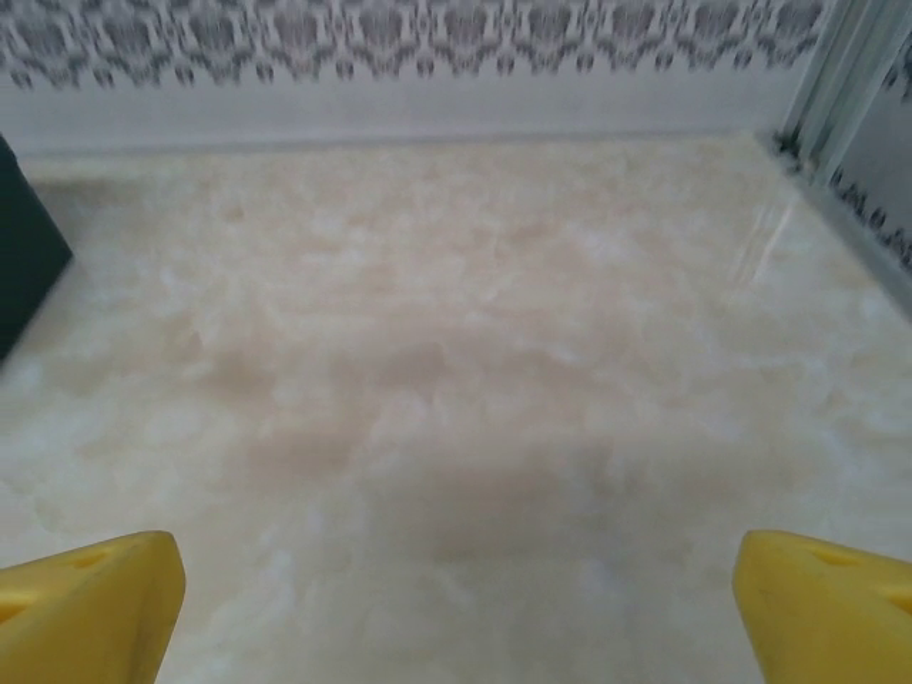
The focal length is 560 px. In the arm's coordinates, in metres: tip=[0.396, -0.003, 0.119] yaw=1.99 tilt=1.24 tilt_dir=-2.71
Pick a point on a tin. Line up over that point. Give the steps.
Tin: at (23, 255)
Spot straight below the gripper: below the image
Gap right in the image ≈ -0.226 m
Gap up in the image ≈ 0.197 m
Image right, in the arm's axes = (cos(yaw), sin(yaw)) = (cos(1.99), sin(1.99)) = (-0.407, 0.913)
Image up, in the arm's axes = (-sin(yaw), cos(yaw)) = (-0.913, -0.407)
Move = gap right · image right + gap up · image up = -0.226 · (-0.407, 0.913) + 0.197 · (-0.913, -0.407) = (-0.088, -0.287) m
New position = tip + move = (0.396, -0.003) + (-0.088, -0.287) = (0.308, -0.290) m
Length of the move = √((-0.088)² + (-0.287)²) = 0.300 m
Lined up before the move (within 0.02 m)? 0.300 ≥ 0.02, so no
